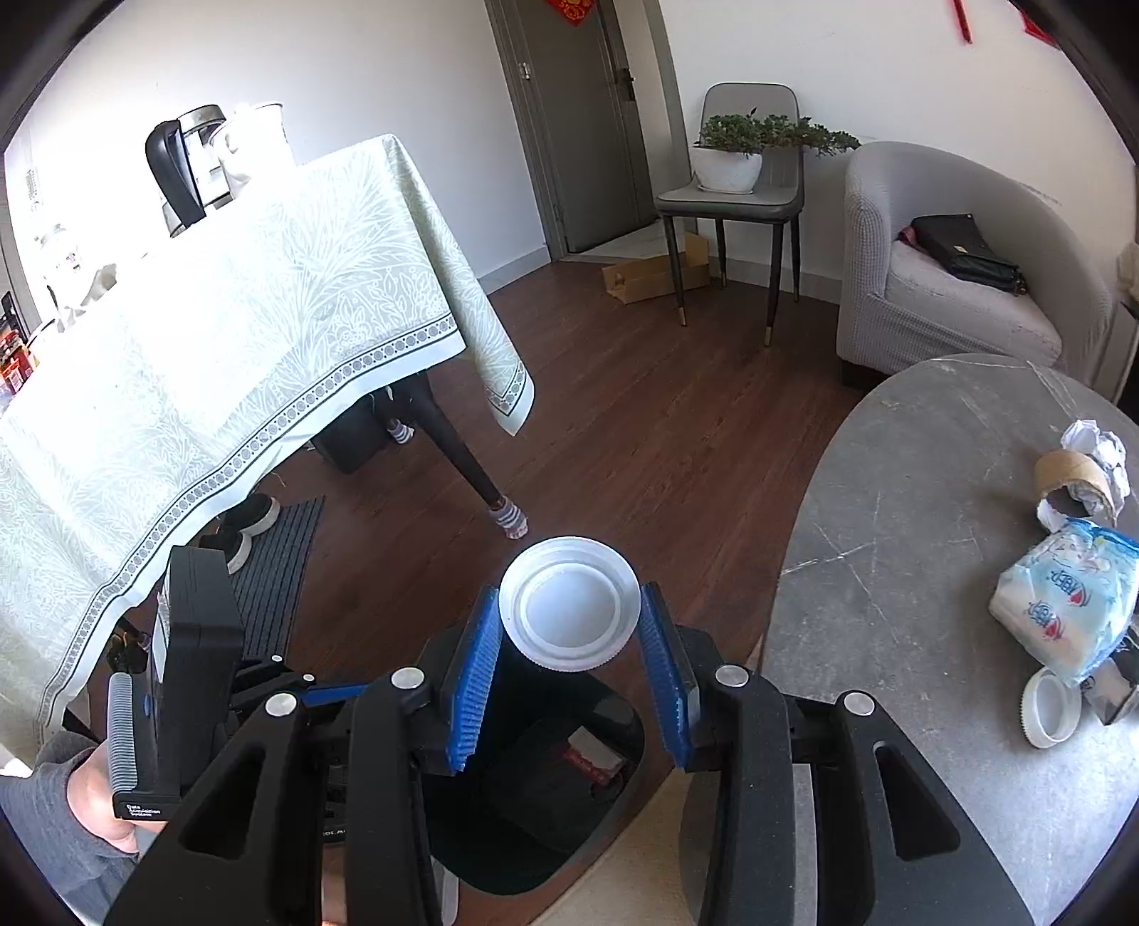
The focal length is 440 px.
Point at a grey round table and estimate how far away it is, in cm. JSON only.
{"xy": [890, 570], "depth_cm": 12.4}
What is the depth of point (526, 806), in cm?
48.0
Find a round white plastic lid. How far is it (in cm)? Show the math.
Location: (568, 613)
Edge pixels: (569, 536), (569, 672)
Size in pixels = 672 - 536 = 136 px
Actual size ≈ 4.0 cm
Depth = focal length × actual size / size in pixels = 440 × 4.0 / 136 = 12.9 cm
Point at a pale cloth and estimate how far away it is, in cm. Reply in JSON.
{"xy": [250, 321], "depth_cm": 32.9}
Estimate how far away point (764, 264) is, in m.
1.413
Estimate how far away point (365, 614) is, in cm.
78.6
